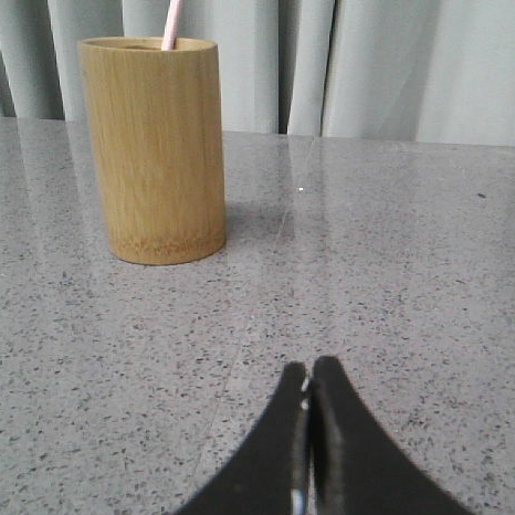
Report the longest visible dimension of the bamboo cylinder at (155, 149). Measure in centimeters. Best guess, 14.7 centimeters.
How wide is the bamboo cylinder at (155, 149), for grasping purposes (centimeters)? That'd be about 7.4 centimeters.
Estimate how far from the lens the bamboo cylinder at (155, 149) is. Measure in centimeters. It's 30.6 centimeters away.
